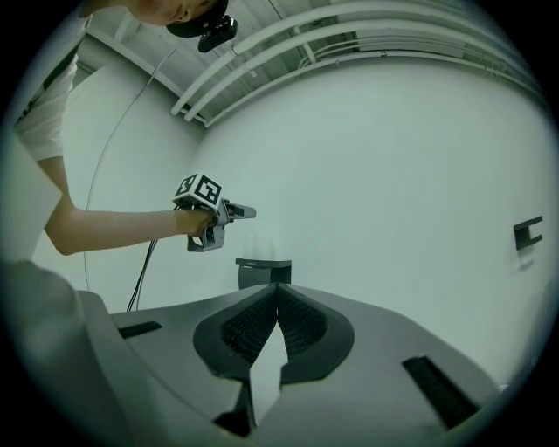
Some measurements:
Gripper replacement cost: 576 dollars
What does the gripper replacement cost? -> It costs 576 dollars.
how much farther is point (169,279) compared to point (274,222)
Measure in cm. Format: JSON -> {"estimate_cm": 31.9}
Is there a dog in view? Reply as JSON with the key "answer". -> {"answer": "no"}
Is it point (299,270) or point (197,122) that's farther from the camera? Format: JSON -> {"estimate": "point (197,122)"}
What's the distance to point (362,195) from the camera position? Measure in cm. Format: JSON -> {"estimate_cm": 38.4}
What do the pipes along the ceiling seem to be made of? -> They seem to be made of metal.
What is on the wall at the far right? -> A dark bracket
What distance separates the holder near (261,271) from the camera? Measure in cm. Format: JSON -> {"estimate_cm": 37.4}
